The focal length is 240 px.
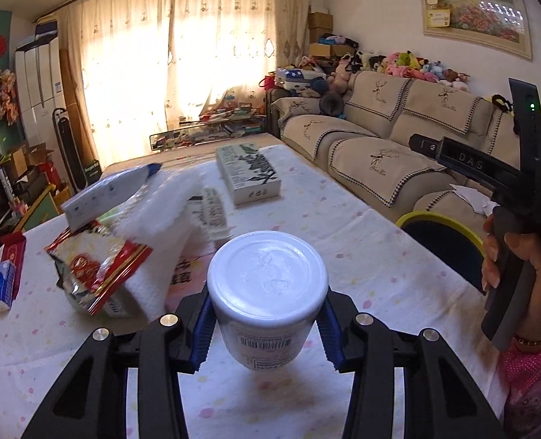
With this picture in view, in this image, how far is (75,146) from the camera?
62.70 inches

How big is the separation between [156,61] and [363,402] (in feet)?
9.28

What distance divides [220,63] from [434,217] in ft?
8.66

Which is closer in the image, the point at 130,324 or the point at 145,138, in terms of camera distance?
the point at 130,324

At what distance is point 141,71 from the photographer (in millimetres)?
1864

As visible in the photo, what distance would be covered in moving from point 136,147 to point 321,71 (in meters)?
2.30

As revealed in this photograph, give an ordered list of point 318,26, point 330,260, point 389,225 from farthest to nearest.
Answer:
point 318,26 → point 389,225 → point 330,260

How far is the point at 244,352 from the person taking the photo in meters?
0.10

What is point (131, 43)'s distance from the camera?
161.9 centimetres

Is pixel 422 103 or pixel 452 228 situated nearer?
pixel 452 228

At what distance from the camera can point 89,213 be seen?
0.569 ft

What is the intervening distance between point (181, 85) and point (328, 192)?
100.64 inches

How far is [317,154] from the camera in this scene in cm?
161.0

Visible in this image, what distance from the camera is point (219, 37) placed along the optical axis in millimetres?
1979

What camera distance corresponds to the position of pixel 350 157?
1304 millimetres

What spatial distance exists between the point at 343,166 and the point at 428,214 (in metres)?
1.01

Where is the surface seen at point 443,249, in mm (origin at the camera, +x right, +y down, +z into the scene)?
(377, 64, 405)

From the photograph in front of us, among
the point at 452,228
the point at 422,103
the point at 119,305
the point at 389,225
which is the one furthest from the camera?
the point at 422,103

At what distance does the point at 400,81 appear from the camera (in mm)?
1436

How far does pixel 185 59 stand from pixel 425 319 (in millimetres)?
2809

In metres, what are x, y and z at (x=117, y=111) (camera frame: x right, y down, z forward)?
(-1.680, -1.196, 1.981)

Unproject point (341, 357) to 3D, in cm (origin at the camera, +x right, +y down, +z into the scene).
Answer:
(2.4, 4.6, 6.6)

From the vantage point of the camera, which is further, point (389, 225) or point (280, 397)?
point (389, 225)
